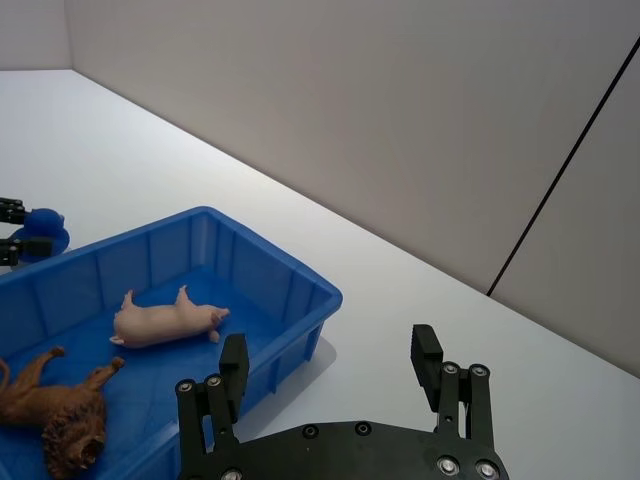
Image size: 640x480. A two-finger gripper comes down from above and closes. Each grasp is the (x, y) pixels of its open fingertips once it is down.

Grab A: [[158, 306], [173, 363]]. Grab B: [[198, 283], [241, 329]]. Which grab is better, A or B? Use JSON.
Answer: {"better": "A", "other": "off_balance"}

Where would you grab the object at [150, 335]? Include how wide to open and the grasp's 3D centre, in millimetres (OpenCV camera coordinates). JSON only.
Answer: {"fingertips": [[172, 300], [174, 354]], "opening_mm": 64, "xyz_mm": [-126, 74, 342]}

